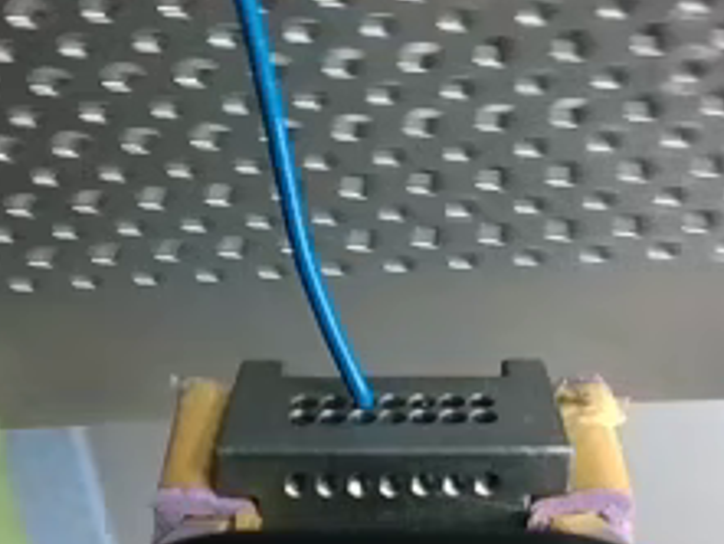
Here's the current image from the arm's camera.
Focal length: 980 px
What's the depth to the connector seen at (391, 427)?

10.6 cm.

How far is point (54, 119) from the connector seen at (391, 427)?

20.1 cm.

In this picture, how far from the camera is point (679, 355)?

32.4 cm.

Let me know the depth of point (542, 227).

29.2 cm.

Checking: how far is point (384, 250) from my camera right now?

30.1 cm.

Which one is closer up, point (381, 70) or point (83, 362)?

Point (381, 70).

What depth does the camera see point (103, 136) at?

27.9 cm.

